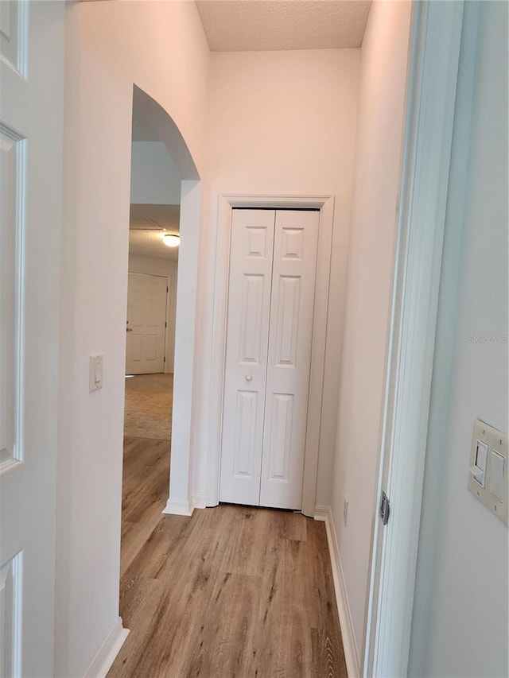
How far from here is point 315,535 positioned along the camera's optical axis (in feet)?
7.13

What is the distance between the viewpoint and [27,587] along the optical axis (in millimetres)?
726

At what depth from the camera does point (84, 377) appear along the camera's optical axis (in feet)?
3.56

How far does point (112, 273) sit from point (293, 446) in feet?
5.63

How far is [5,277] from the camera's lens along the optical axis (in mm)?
633

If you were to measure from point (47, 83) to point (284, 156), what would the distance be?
5.86 feet

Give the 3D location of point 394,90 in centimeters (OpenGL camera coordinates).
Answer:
(51, 90, -125)

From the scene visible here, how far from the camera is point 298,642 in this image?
144 cm

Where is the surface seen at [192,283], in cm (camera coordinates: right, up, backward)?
(-40, 35, -222)

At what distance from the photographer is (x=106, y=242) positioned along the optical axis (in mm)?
1162

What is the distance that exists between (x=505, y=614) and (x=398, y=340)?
46 cm

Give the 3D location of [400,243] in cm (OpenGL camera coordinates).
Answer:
(31, 20, -74)

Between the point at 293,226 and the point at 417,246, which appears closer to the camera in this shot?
the point at 417,246

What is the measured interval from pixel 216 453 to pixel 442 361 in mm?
1963

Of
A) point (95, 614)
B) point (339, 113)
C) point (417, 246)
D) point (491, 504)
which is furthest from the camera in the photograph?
point (339, 113)

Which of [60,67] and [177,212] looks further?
[177,212]

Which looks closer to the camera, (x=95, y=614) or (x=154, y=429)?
(x=95, y=614)

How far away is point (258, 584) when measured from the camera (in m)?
1.74

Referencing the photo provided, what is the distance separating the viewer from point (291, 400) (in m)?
2.39

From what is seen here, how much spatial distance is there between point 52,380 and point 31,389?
8cm

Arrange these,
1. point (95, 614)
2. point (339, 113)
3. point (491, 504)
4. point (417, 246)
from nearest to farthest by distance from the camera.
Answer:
point (491, 504)
point (417, 246)
point (95, 614)
point (339, 113)

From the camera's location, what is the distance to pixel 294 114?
222 centimetres

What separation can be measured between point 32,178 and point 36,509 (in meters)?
0.67
